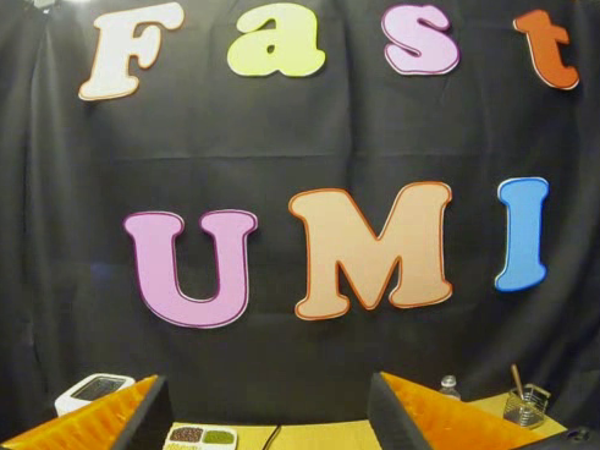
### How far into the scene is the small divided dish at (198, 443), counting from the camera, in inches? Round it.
approx. 28 in

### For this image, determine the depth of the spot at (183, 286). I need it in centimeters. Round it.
approx. 81 cm

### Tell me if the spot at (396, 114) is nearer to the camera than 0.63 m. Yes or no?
no

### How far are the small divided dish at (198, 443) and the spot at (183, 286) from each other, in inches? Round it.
approx. 16 in

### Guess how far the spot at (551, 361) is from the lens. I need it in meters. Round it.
approx. 0.84 m

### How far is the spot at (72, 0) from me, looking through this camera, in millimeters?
approx. 781 mm

